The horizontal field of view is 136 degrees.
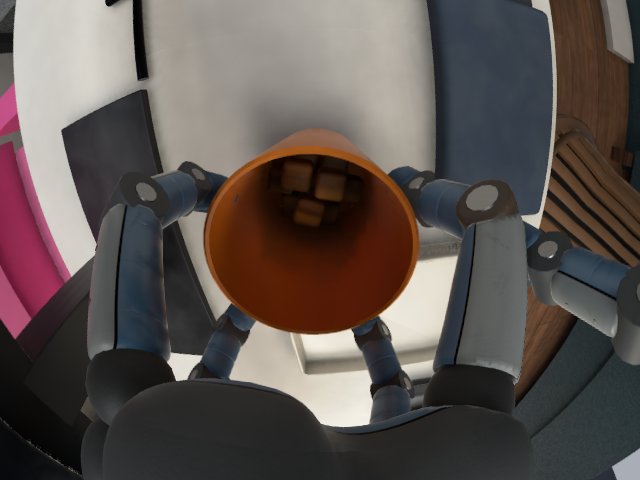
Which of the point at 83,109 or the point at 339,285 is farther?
the point at 83,109

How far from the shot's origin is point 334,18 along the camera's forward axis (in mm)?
174

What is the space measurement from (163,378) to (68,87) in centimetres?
36.1

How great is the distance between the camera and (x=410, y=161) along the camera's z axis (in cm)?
23.4

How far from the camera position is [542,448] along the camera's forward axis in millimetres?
1207

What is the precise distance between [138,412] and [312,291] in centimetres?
14.8

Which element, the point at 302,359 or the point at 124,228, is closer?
the point at 124,228

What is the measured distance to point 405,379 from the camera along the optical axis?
0.147 m

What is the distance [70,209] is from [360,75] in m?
0.392

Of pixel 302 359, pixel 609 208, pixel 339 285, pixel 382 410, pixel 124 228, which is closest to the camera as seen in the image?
pixel 124 228

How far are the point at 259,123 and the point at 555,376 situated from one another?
2558 millimetres

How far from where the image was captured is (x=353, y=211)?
0.238 metres

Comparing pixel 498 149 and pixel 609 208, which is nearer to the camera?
pixel 498 149

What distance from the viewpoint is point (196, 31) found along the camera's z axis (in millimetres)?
174

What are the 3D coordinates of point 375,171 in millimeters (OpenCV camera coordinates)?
(21, -26, 100)

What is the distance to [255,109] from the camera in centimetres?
21.3

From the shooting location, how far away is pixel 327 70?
0.197 meters

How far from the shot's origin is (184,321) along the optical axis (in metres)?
0.323

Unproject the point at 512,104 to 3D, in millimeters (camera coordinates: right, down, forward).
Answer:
(169, -119, 174)

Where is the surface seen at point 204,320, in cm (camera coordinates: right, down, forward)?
(-15.1, 10.5, 32.0)

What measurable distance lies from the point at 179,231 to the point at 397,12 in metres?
0.304

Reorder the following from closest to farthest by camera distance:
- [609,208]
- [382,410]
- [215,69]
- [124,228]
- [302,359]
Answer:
1. [124,228]
2. [382,410]
3. [215,69]
4. [302,359]
5. [609,208]

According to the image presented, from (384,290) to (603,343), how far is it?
207.1cm
